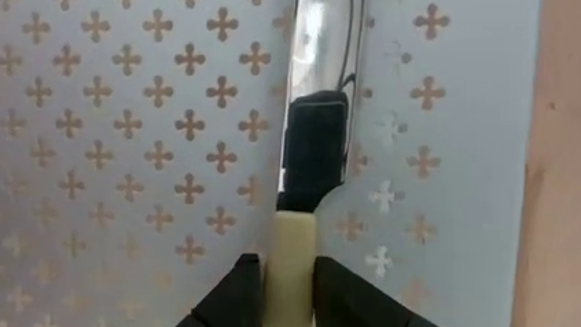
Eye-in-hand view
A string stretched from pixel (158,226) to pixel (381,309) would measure 5.4 cm.
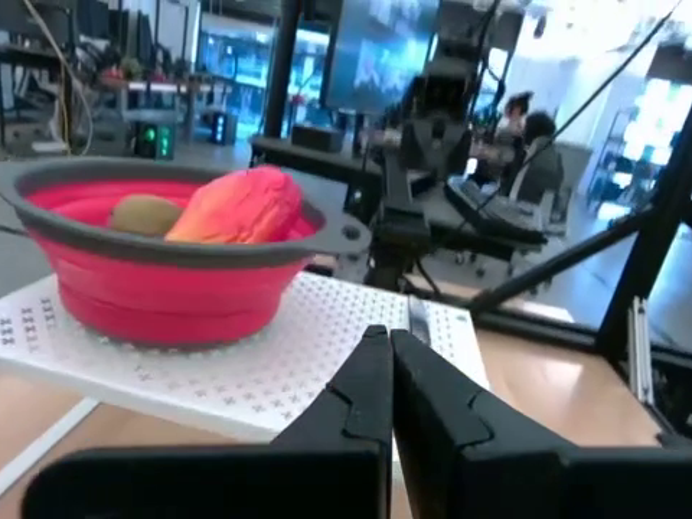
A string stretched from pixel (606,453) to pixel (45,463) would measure 42.4 cm.
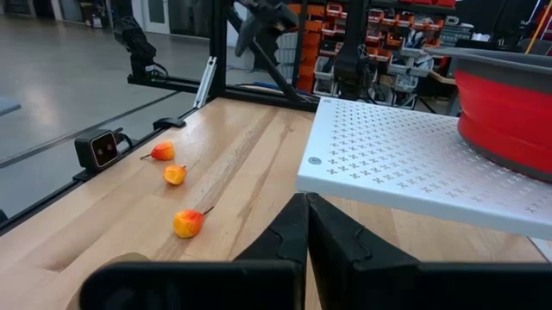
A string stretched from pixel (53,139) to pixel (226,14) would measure 219.9 cm.
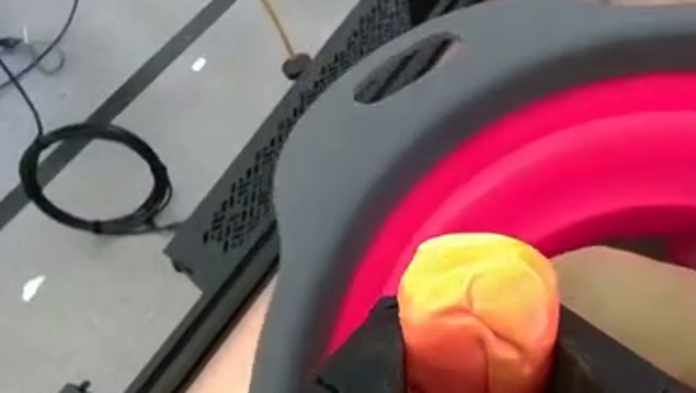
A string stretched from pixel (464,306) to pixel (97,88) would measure 189.1 cm.
